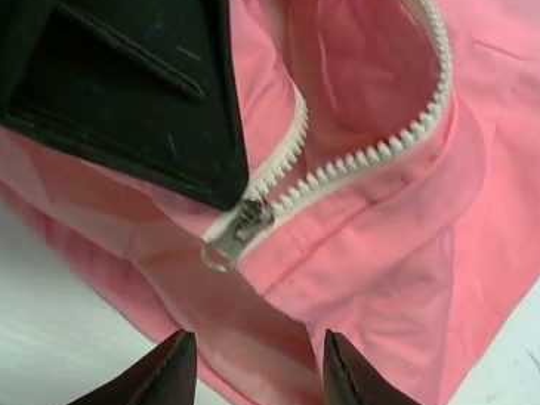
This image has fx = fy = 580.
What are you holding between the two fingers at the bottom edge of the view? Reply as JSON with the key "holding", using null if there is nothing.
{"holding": null}
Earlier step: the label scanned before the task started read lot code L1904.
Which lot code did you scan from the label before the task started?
L1904
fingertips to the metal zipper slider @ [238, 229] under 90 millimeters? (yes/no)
Yes
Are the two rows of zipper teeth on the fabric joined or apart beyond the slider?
They are apart, so the zipper is open there.
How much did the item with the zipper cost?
Can't tell from the photo.
